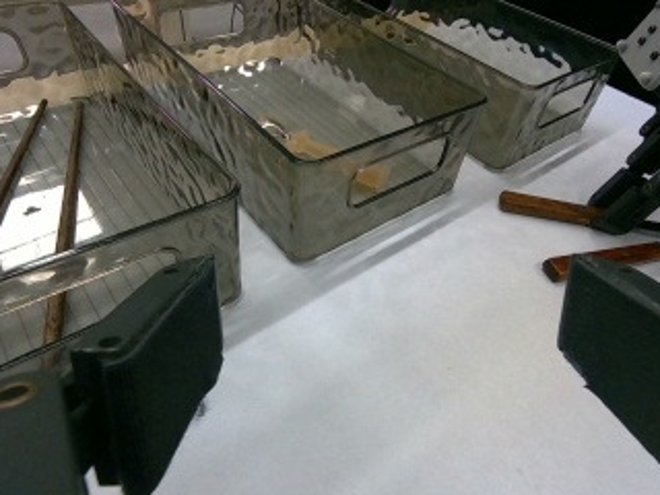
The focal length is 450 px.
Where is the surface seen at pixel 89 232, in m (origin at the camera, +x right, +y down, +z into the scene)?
(-0.143, -0.009, 0.276)

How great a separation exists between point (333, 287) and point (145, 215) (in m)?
0.13

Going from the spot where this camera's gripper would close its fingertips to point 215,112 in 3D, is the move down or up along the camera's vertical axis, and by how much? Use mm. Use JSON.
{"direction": "up", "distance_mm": 90}

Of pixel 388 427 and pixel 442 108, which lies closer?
pixel 388 427

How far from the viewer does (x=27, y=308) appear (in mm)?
237

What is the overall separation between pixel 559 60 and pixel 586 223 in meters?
0.19

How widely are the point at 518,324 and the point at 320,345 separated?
117mm

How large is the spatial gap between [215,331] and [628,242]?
329mm

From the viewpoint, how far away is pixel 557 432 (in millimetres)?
212

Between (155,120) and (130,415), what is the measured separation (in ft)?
0.74

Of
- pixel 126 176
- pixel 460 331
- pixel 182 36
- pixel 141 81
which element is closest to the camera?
pixel 460 331

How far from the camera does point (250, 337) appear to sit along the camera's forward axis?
23.9cm

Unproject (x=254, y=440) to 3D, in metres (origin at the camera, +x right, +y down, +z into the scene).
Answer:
(-0.033, 0.086, 0.201)

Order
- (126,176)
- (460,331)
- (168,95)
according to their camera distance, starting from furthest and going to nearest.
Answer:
(168,95), (126,176), (460,331)

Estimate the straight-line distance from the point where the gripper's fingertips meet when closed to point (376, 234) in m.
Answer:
0.19

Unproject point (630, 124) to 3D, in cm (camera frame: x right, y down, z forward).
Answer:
(31.4, -12.8, 44.6)

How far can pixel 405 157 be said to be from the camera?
1.147ft

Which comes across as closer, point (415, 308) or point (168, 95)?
point (415, 308)

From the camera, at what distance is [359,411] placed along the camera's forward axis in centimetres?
21.3

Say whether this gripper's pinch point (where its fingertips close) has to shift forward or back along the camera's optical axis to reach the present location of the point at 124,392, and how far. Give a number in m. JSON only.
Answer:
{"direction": "back", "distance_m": 0.048}

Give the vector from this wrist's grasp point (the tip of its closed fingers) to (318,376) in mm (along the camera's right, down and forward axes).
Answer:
(-22, 57, 113)

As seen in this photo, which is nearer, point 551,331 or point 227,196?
point 227,196

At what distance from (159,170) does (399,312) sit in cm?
17.6

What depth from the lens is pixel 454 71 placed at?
1.160 ft

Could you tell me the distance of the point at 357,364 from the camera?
23.2 cm

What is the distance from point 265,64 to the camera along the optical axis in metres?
0.46

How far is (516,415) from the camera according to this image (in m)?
0.22
